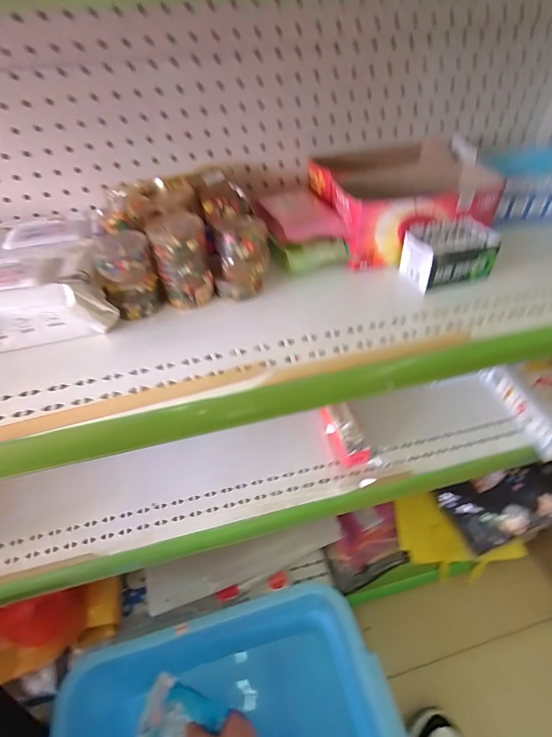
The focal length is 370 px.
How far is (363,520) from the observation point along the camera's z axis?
31.48 inches

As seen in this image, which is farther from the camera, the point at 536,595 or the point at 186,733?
the point at 536,595

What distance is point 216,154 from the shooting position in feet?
1.690

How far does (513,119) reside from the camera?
22.69 inches

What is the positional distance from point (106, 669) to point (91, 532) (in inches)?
9.81

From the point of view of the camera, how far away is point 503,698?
161.5 cm

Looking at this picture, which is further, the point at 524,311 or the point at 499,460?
the point at 499,460

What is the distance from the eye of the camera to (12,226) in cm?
49.8

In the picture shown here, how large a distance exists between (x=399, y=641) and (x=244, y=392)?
797 millimetres

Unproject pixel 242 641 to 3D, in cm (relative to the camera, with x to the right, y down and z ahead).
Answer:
(-6.5, 53.9, 73.7)

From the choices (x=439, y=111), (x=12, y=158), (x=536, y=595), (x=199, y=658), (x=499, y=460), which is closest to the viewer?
(x=12, y=158)

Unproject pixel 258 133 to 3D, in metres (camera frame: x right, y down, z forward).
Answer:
(-0.024, -0.319, 0.506)

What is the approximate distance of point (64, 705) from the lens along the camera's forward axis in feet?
1.843

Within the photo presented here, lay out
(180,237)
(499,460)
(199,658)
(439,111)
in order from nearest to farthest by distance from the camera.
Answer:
(180,237) < (439,111) < (499,460) < (199,658)

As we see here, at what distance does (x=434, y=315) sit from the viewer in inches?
15.81

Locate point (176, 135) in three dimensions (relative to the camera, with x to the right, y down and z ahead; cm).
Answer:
(-13.1, -30.5, 48.9)

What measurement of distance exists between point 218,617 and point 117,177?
0.696 metres

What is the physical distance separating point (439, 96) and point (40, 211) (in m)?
0.578

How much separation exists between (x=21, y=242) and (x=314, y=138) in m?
0.405

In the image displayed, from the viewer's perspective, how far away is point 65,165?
485 mm

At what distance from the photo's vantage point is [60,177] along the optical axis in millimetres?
493

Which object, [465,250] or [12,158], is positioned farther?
[12,158]

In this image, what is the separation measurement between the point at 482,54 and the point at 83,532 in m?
0.855
